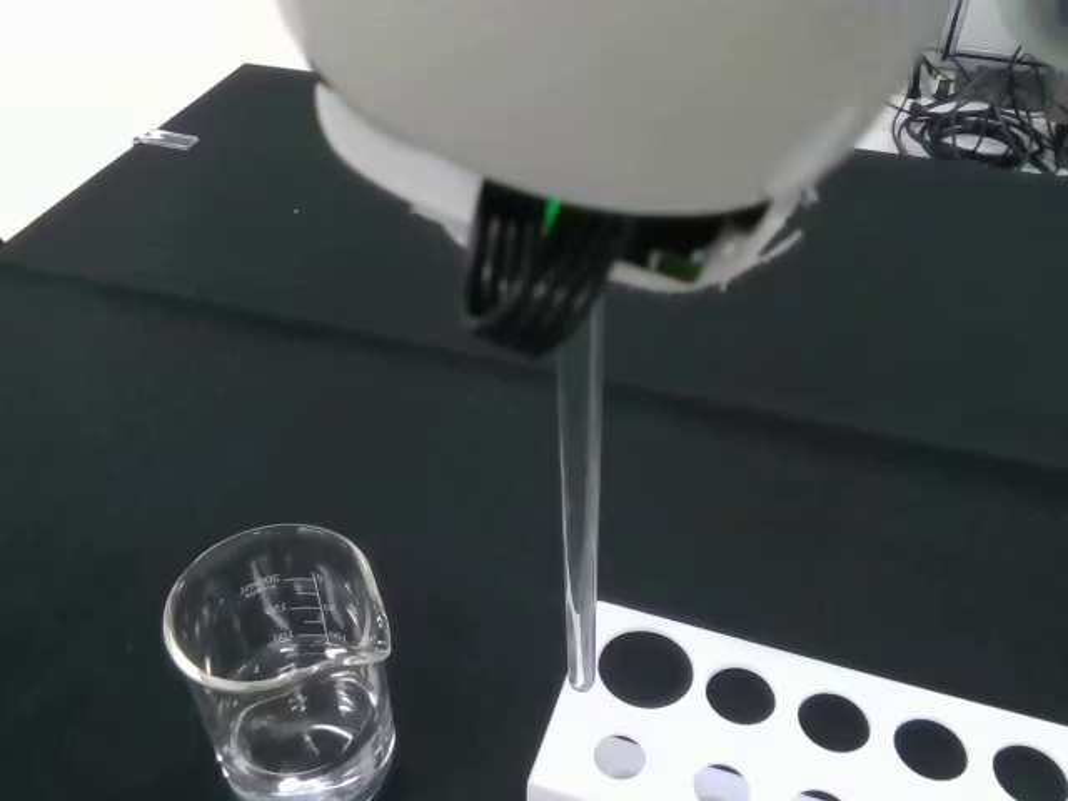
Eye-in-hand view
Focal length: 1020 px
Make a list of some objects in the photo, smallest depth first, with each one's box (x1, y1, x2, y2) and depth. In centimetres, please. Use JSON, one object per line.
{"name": "white test tube rack", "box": [527, 602, 1068, 801], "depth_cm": 32.3}
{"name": "glass beaker", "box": [164, 524, 395, 801], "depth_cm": 39.4}
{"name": "clear plastic piece", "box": [134, 128, 199, 152], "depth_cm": 80.7}
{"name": "black cable bundle", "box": [889, 50, 1060, 174], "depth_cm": 264.9}

